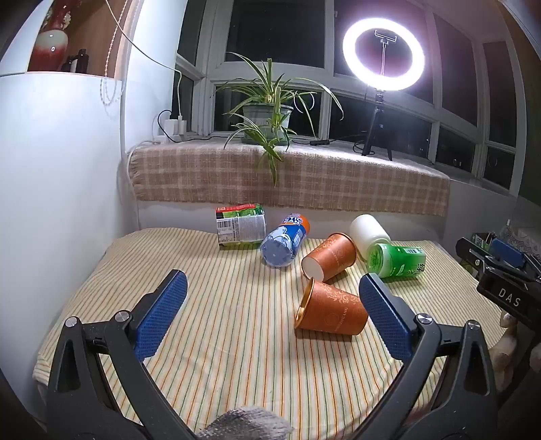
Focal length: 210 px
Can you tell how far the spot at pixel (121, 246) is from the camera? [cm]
38.4 cm.
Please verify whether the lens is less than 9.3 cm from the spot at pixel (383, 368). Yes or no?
No.
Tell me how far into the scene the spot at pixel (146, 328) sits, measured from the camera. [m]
0.059 m.
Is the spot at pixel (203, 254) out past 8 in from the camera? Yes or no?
Yes.
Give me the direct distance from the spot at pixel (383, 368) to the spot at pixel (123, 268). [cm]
45.2 cm.
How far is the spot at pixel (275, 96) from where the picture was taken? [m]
0.452 m.
